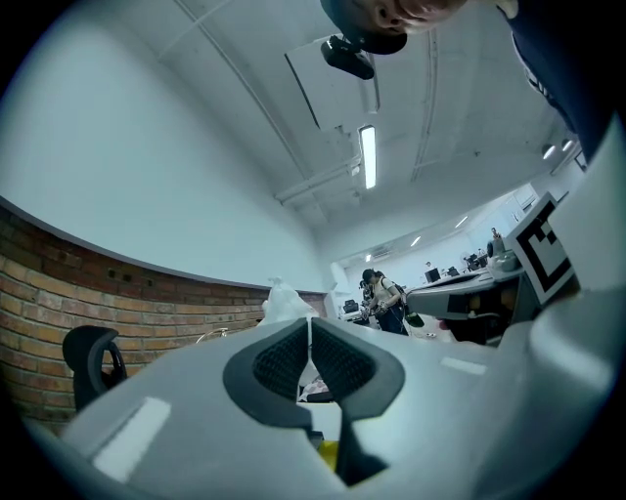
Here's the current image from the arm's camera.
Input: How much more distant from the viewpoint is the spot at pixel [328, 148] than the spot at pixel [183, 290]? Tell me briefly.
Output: 1.48 m farther.
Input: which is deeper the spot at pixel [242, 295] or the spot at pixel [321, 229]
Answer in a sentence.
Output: That would be the spot at pixel [321, 229].
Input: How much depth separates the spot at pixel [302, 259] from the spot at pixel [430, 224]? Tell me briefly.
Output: 0.55 m more distance.
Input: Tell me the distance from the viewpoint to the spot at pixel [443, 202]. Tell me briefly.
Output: Somewhere near 2.89 m.
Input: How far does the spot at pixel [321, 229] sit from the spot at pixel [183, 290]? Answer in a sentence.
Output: I get 3.32 m.
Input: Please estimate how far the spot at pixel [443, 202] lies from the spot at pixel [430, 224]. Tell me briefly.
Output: 0.76 m or so.
